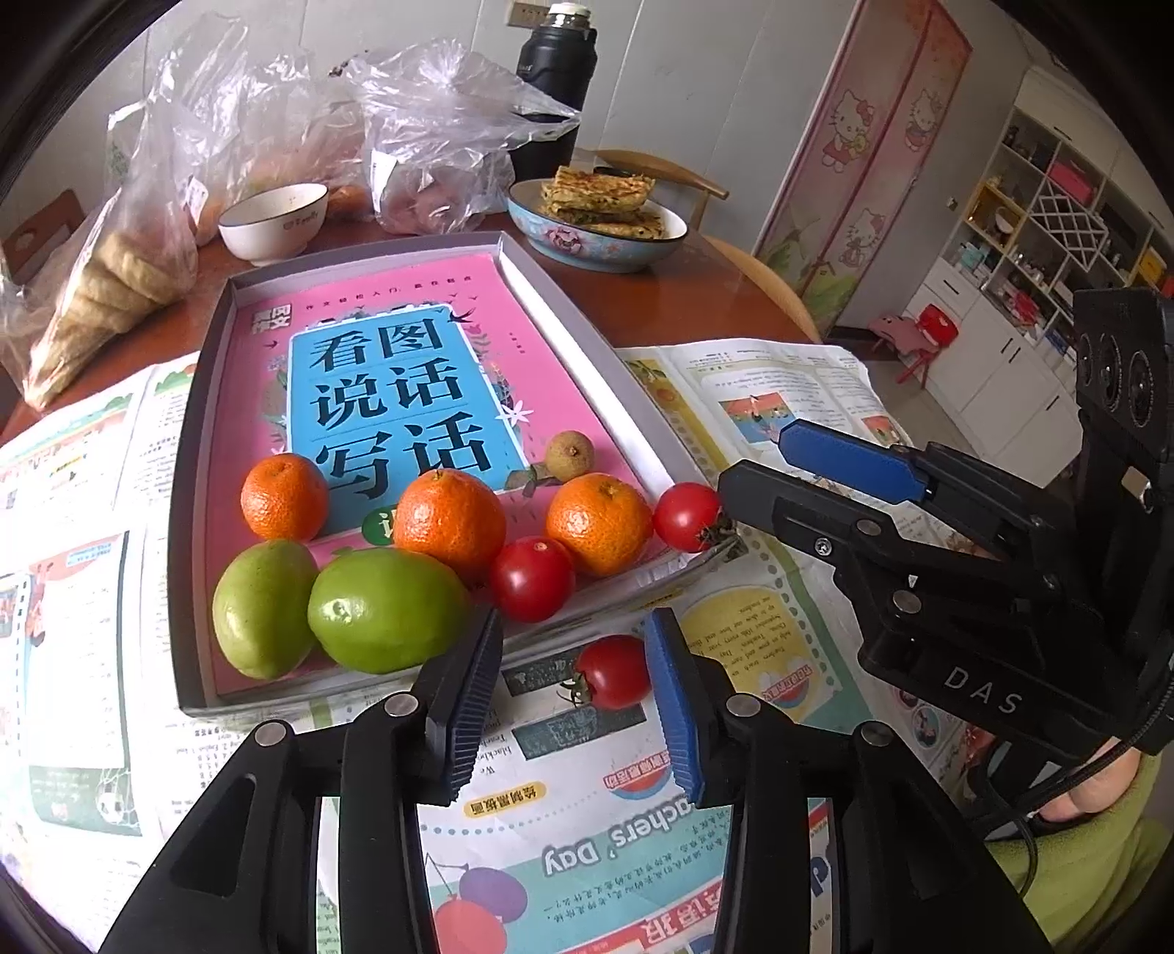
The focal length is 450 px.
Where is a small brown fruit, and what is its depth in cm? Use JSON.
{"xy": [569, 452], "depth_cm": 20.1}
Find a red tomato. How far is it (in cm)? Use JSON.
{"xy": [532, 574], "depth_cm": 15.2}
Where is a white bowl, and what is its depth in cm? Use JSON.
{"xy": [271, 227], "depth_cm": 26.6}
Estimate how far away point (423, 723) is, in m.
0.08
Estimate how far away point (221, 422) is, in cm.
19.2
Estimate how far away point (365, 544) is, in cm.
17.6
